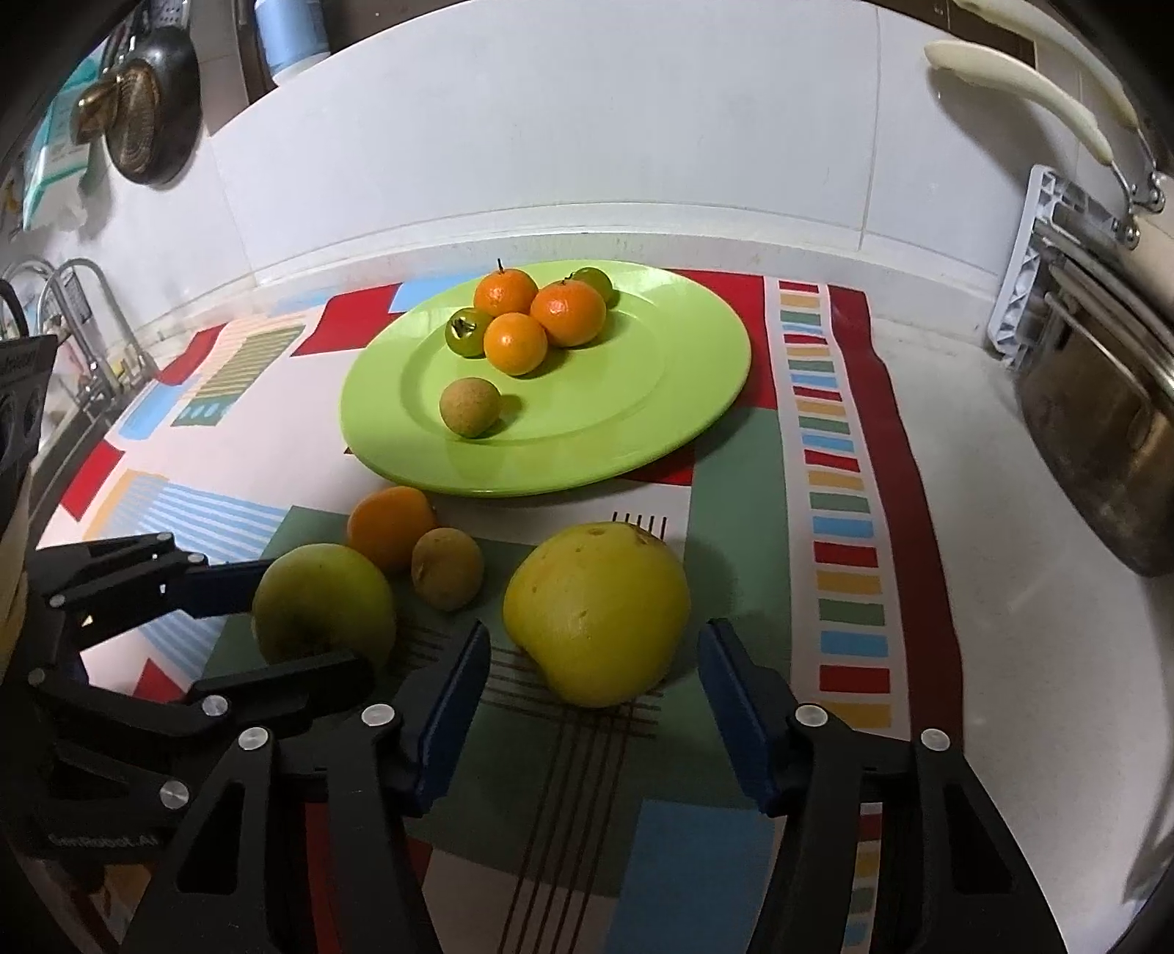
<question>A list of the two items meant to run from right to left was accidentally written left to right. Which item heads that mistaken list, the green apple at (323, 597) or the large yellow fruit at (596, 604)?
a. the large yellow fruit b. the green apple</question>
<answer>b</answer>
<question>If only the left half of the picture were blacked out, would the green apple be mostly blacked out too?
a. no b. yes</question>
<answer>b</answer>
